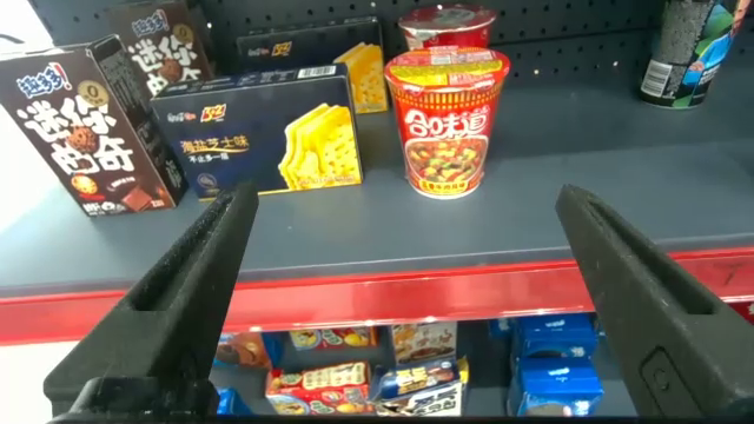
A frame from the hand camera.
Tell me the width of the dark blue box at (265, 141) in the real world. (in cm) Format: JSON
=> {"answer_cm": 10.0}
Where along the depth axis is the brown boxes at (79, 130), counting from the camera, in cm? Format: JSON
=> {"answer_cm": 30.3}
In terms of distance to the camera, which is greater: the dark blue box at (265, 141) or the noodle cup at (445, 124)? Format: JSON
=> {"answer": "dark blue box"}
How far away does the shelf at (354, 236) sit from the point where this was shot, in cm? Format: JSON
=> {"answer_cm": 30.1}
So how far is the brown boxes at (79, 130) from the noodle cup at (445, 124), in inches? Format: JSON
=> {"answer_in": 11.3}
